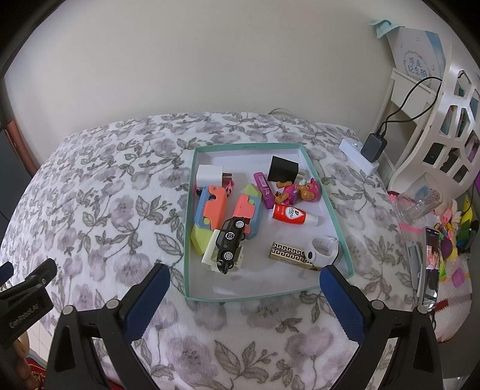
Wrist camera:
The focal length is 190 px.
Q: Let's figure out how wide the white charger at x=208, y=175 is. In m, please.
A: Best guess: 0.042m.
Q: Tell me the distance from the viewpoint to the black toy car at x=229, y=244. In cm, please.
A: Roughly 21.2cm.
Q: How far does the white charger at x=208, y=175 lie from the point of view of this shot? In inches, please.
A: Roughly 11.4in from the viewpoint.
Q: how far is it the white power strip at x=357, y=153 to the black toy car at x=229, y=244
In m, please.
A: I get 0.393m.
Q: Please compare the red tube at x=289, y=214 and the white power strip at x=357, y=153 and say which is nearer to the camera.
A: It looks like the red tube is nearer.
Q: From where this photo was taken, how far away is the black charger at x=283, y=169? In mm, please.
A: Depth: 315mm.
